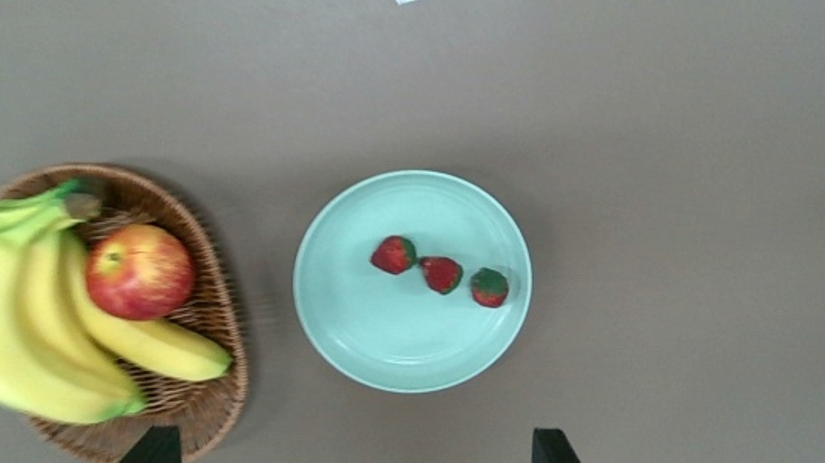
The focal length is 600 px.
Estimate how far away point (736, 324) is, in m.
0.538
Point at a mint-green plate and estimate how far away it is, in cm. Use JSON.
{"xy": [399, 336], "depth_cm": 52.8}
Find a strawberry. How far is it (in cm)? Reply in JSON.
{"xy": [393, 256], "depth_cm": 48.1}
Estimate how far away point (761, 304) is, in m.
0.534
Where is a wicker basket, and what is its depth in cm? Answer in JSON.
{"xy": [204, 410], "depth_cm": 53.0}
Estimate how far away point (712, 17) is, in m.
0.469
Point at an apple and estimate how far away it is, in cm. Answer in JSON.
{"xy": [140, 272], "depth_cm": 43.5}
